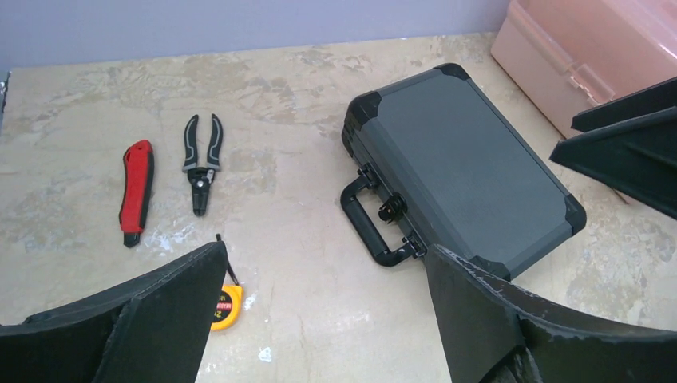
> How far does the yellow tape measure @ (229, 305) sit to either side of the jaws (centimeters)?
Approximately 13.8 cm left.
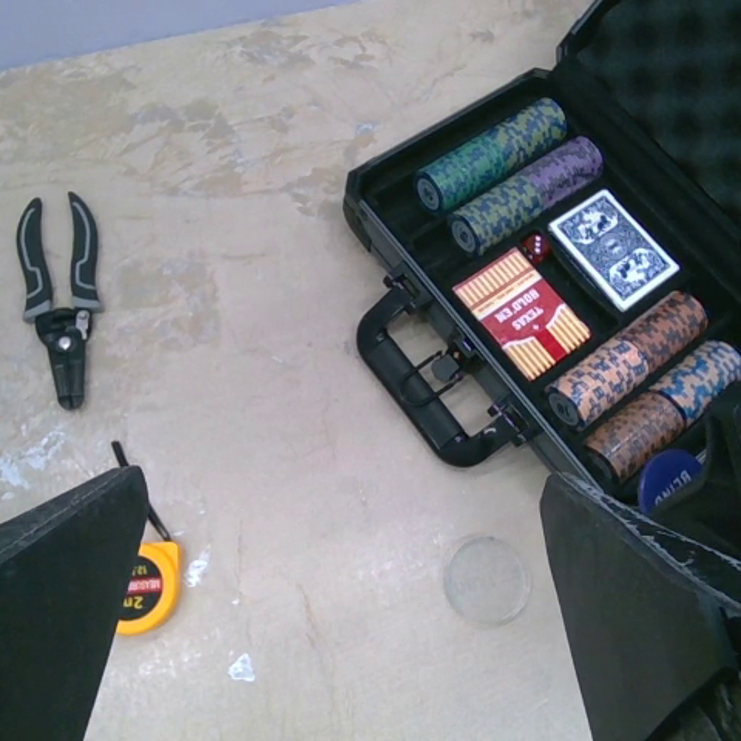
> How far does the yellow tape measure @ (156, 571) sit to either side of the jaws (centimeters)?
Approximately 13.3 cm left.
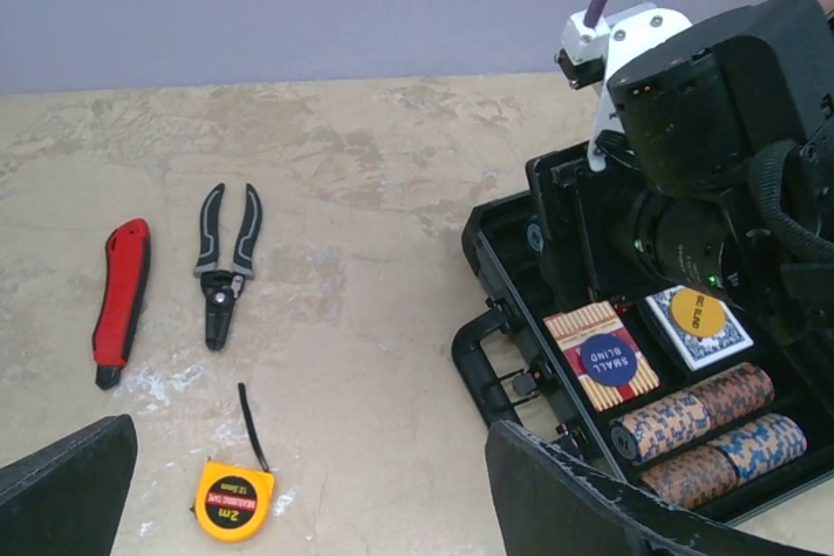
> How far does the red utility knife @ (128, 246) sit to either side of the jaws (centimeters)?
Approximately 18.7 cm left.
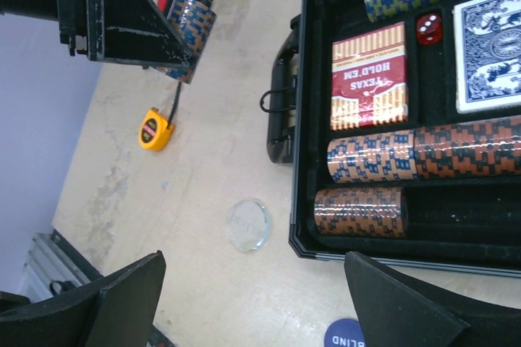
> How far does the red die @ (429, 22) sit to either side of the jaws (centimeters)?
Approximately 14.7 cm right.
